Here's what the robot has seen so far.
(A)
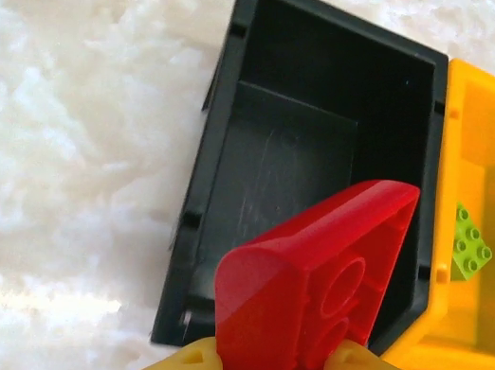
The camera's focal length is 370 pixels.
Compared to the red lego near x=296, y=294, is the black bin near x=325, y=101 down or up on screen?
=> Up
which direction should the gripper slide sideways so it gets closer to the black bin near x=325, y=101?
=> Right
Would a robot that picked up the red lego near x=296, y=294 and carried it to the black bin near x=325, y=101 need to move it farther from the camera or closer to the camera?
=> Farther
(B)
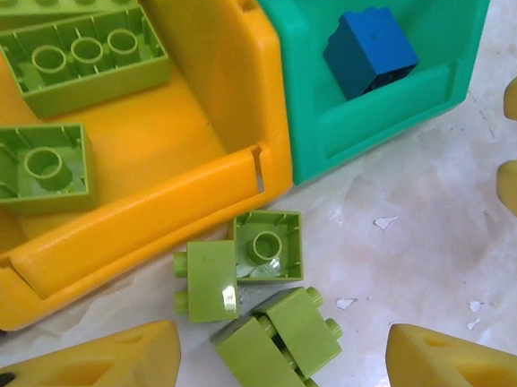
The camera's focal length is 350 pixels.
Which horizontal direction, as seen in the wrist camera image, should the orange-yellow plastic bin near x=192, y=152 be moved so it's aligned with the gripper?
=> Right
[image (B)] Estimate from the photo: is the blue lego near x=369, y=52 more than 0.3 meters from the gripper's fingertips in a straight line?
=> No
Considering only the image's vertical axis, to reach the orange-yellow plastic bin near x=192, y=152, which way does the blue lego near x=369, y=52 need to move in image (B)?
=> Down
